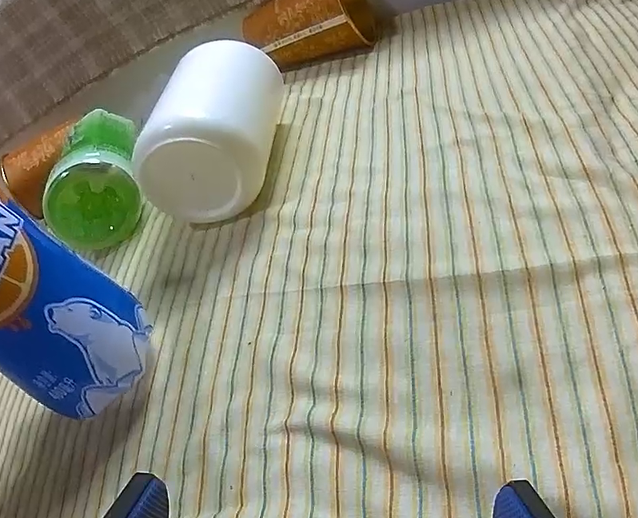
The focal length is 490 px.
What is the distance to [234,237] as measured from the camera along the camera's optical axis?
0.250 m

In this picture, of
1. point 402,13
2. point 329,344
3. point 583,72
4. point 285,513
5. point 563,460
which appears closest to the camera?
point 563,460

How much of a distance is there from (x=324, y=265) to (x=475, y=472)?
0.359ft

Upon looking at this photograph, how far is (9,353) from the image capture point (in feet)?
0.528

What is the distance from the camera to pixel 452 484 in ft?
0.430

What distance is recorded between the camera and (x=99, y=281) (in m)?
0.186

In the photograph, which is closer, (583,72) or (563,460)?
(563,460)

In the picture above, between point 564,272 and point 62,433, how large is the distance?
237 millimetres

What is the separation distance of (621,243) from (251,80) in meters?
0.198

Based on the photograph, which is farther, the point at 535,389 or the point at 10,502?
the point at 10,502

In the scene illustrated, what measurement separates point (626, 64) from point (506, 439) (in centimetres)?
22.7

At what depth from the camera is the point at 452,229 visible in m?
0.197

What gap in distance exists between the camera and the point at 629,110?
0.204m

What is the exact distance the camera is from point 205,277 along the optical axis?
23.8 cm

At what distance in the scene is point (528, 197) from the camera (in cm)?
19.1

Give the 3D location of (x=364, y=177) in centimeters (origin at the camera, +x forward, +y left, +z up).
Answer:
(24.0, -2.2, 4.0)

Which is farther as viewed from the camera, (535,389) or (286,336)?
(286,336)

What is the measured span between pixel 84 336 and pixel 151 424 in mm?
49

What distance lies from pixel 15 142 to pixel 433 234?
45.1 cm

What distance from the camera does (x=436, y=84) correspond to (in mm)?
275

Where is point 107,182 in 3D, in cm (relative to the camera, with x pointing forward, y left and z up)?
(27.2, 12.4, 4.9)

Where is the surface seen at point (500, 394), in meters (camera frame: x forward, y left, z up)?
(0.145, -0.058, -0.042)

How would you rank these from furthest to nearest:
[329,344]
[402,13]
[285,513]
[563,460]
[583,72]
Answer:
1. [402,13]
2. [583,72]
3. [329,344]
4. [285,513]
5. [563,460]
